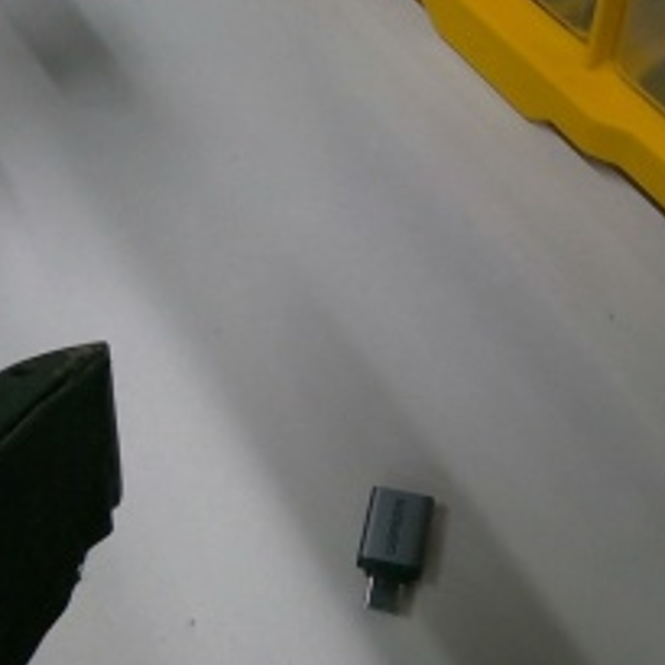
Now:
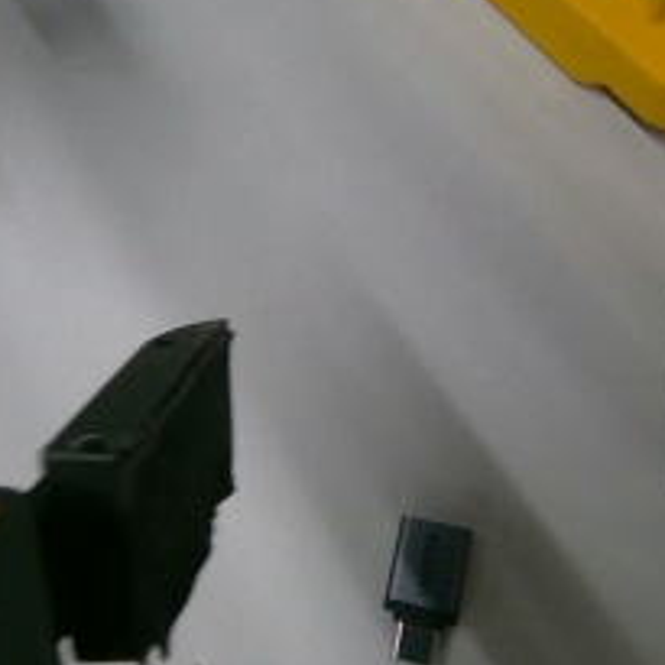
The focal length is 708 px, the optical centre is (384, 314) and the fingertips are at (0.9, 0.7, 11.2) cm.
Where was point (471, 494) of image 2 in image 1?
[430, 470]
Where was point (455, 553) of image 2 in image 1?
[418, 517]
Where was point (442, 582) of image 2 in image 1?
[408, 542]
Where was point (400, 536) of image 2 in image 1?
[371, 503]
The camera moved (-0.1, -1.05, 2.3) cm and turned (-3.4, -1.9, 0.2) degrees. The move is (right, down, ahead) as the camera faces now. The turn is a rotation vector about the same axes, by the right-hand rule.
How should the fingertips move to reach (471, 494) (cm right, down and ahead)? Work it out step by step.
In image 1: (430, 470)
Lens distortion: small
With the camera's turn undone = (430, 470) rotated by (3.4, 1.9, -0.2) degrees = (453, 427)
Shift in y = 427 - 494 = -67 px
Pixels from centre = 427 - 314 = 113 px
Depth = (focal length * move down - pixels from centre * move ahead) / shift = (708 * (-1.05) - 113 * 2.3) / (-67) = (-743.4 - 259.9) / (-67) = -1003.3 / (-67) = 15.0 cm
Right of the camera = (x - centre x) * depth / focal length = (471 - 384) * 15.0 / 708 = 1.8 cm
Down from the camera = (y - centre y) * depth / focal length = (494 - 314) * 15.0 / 708 = 3.8 cm
From the fingertips = (right, down, depth) - fingertips = (1.8, 3.8, 15.0) - (0.9, 0.7, 11.2) = (0.9, 3.1, 3.8) cm
Between the fingers? no
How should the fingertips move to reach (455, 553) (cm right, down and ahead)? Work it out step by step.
In image 1: (418, 517)
Lens distortion: small
With the camera's turn undone = (418, 517) rotated by (3.4, 1.9, -0.2) degrees = (442, 472)
Shift in y = 472 - 553 = -81 px
Pixels from centre = 472 - 314 = 158 px
Depth = (focal length * move down - pixels from centre * move ahead) / shift = (708 * (-1.05) - 158 * 2.3) / (-81) = (-743.4 - 363.4) / (-81) = -1106.8 / (-81) = 13.7 cm
Right of the camera = (x - centre x) * depth / focal length = (455 - 384) * 13.7 / 708 = 1.4 cm
Down from the camera = (y - centre y) * depth / focal length = (553 - 314) * 13.7 / 708 = 4.6 cm
From the fingertips = (right, down, depth) - fingertips = (1.4, 4.6, 13.7) - (0.9, 0.7, 11.2) = (0.5, 3.9, 2.5) cm
Between the fingers? no
